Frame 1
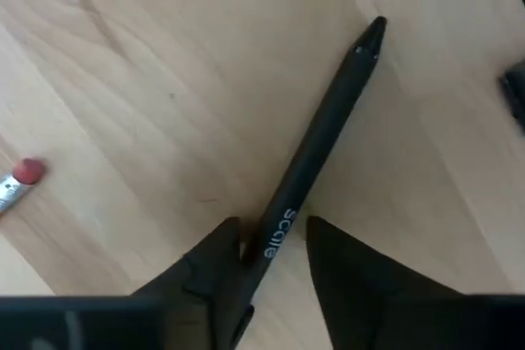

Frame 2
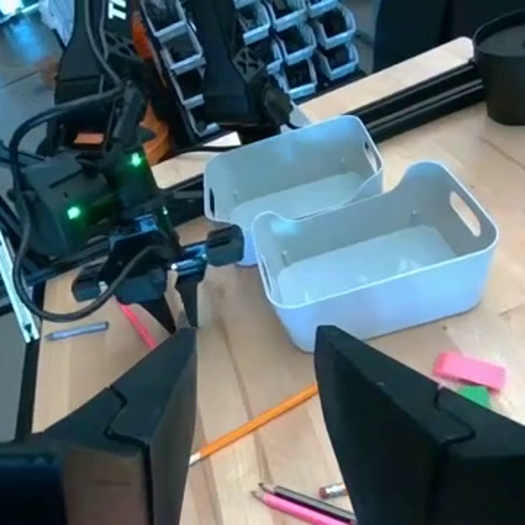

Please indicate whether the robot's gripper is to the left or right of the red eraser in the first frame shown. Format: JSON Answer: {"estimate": "right"}
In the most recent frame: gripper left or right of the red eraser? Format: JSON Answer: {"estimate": "left"}
